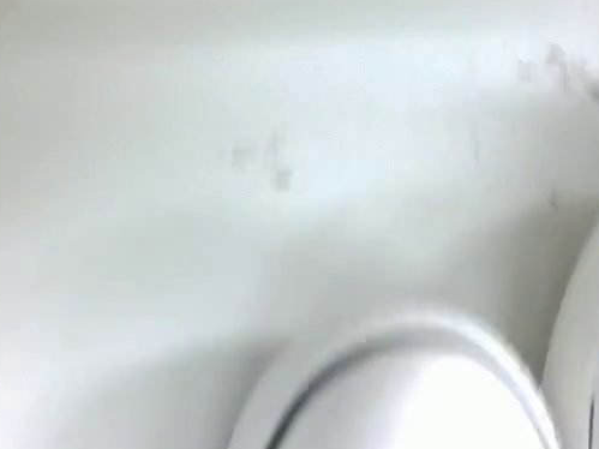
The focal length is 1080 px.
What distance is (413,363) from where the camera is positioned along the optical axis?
23.5 centimetres

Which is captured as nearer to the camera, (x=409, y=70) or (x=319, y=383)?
(x=319, y=383)

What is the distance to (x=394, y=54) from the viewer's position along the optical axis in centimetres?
30.4

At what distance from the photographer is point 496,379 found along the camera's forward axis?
239mm

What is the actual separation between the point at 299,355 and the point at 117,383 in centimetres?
5.3

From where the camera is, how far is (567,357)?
10.83 inches

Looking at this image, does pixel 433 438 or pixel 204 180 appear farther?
pixel 204 180

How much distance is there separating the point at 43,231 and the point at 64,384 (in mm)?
39

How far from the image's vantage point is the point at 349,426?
0.23 meters

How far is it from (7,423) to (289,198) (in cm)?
9.1

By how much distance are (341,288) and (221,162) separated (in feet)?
0.15

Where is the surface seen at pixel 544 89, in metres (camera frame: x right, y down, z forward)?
(0.071, -0.039, 0.310)

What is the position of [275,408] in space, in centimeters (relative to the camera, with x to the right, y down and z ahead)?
(-0.5, 4.2, 24.7)

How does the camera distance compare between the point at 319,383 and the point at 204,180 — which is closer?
the point at 319,383

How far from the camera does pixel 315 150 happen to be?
29.4 cm

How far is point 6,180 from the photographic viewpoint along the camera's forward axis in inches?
10.97

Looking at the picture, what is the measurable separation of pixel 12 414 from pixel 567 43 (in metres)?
0.18

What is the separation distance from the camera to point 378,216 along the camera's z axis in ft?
0.97

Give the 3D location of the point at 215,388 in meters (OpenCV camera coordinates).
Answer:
(-0.022, 0.042, 0.281)

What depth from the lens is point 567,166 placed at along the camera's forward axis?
0.31 meters

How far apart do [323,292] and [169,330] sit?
0.04 m
